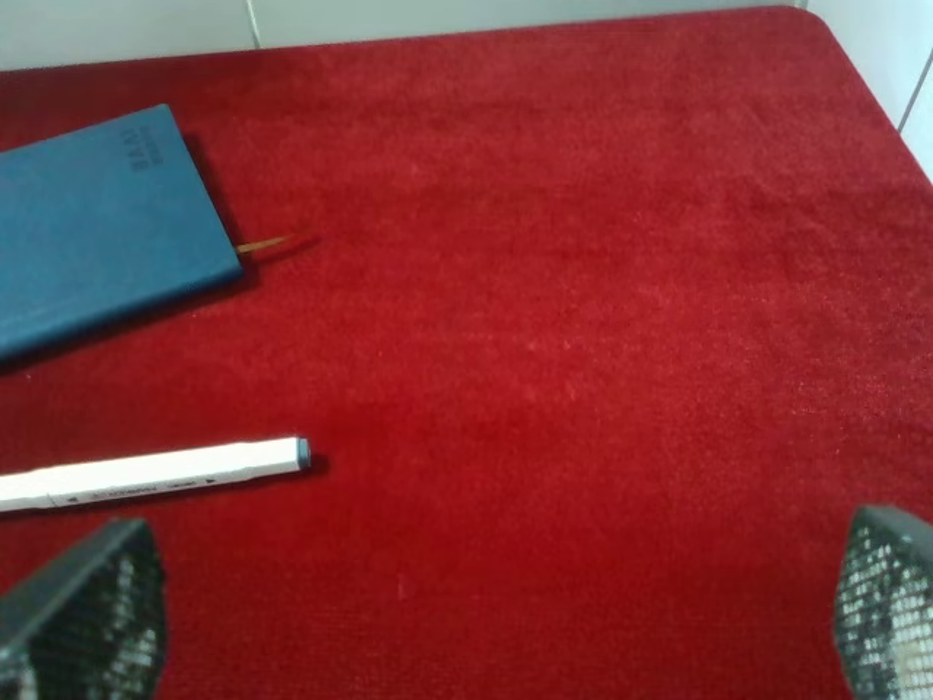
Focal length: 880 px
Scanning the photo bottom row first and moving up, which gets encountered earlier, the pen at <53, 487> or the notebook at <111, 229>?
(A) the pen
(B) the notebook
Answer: (A)
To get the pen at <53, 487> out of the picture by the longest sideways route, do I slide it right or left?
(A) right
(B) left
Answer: (A)
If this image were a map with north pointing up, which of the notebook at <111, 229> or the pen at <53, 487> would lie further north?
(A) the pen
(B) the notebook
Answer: (B)
